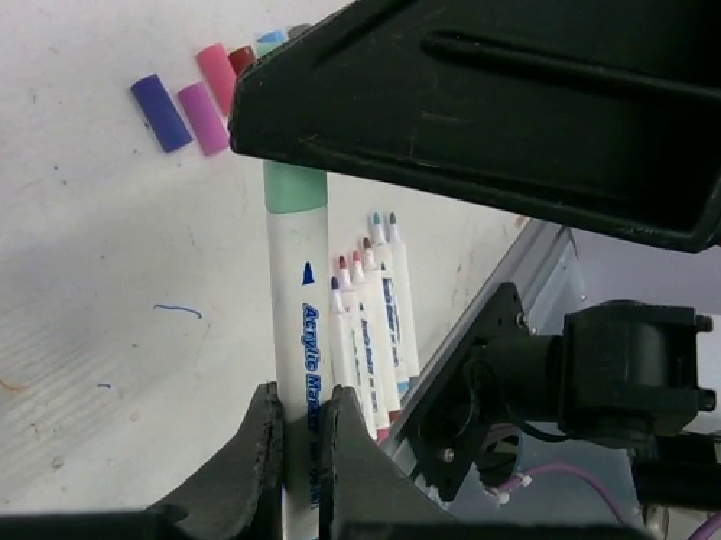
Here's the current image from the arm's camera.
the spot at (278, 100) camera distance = 9.7 cm.
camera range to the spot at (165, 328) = 23.2 cm.
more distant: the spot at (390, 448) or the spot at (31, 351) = The spot at (390, 448).
